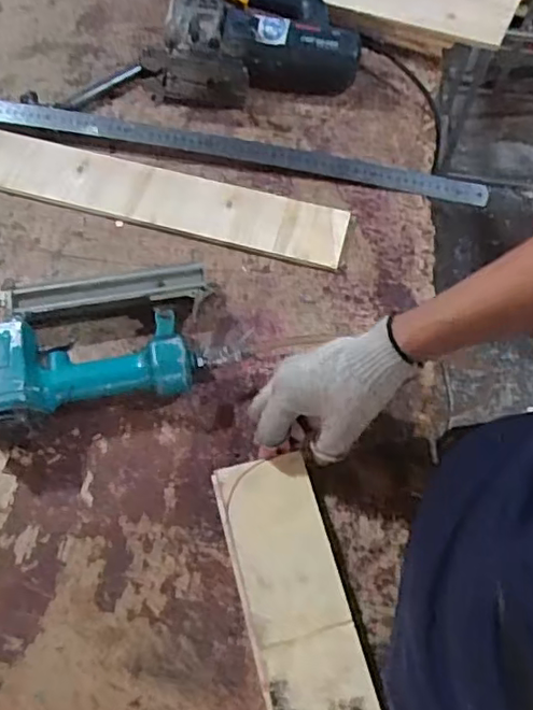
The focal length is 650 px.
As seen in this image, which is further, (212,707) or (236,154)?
(236,154)

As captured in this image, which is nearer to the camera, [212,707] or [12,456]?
[212,707]

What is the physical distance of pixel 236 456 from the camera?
0.608 meters

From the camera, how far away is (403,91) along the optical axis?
819 mm

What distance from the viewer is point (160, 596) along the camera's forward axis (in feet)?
1.817

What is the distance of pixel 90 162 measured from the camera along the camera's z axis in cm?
75.5

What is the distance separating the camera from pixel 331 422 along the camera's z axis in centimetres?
54.7

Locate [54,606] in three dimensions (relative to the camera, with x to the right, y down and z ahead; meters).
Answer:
(-0.177, 0.208, 0.548)

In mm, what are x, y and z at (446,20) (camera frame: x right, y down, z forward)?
(224, -418, 792)

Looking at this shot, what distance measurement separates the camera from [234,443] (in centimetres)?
61.4

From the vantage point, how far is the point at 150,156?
2.477ft

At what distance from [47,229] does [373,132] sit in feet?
1.334

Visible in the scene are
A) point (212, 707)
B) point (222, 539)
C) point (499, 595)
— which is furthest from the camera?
point (222, 539)

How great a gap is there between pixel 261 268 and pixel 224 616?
0.348 meters

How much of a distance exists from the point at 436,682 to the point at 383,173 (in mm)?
536

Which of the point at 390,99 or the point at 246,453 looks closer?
the point at 246,453

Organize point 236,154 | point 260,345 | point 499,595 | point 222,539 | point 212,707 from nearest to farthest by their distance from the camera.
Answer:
point 499,595, point 212,707, point 222,539, point 260,345, point 236,154

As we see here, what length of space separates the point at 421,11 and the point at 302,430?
563 millimetres

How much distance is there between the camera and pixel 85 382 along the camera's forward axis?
0.594 m

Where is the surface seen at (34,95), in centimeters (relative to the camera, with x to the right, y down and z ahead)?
(-28.9, -32.5, 78.9)

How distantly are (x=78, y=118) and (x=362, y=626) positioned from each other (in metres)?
0.627

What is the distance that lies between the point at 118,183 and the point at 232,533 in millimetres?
419

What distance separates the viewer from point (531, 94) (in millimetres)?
1796
